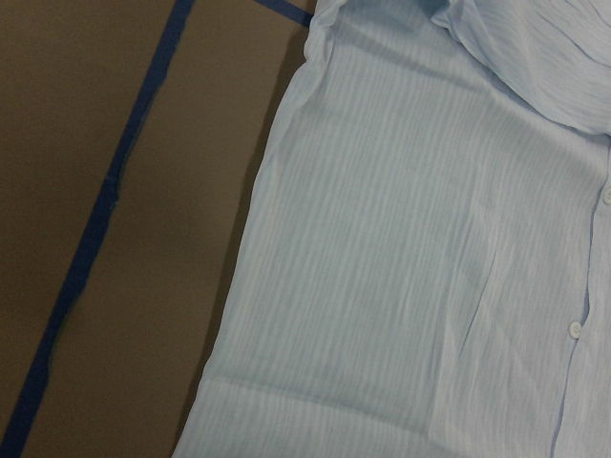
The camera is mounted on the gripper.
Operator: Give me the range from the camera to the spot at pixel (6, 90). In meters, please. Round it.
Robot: 0.21m
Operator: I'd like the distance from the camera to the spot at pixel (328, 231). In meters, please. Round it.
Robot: 0.27m
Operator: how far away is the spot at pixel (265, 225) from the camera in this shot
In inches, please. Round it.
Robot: 10in
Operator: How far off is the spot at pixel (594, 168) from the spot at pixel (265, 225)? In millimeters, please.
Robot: 273mm
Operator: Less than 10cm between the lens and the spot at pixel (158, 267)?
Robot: No
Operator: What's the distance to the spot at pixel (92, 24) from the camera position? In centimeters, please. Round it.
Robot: 23cm
